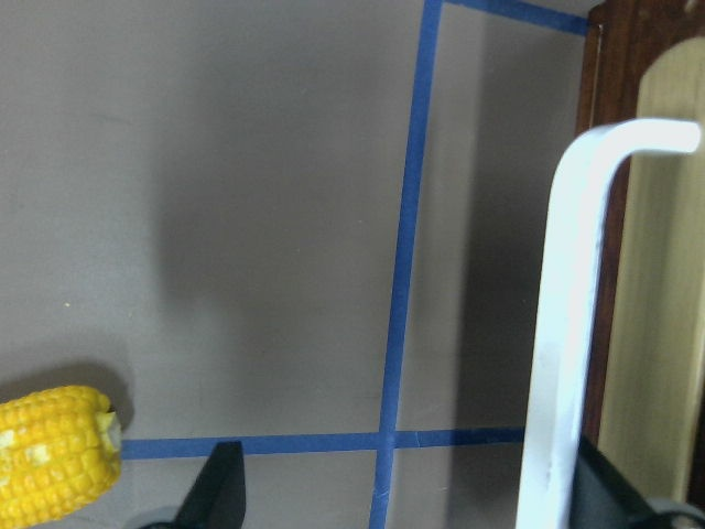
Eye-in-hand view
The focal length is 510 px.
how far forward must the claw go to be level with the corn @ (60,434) 1.3 inches.
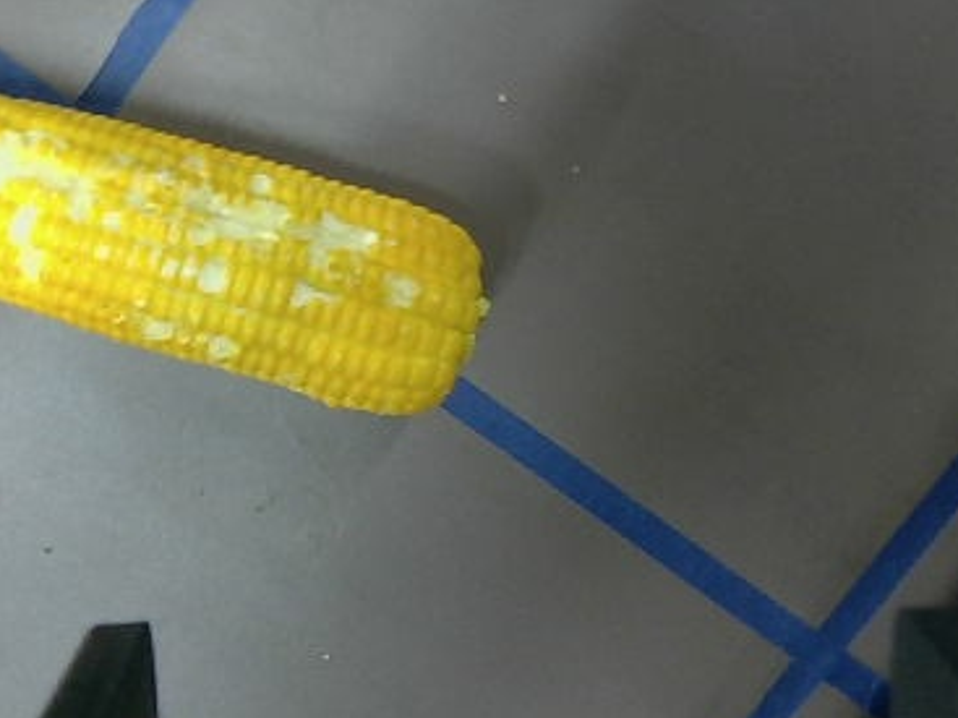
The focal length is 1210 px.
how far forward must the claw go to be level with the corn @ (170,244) 4.3 inches.
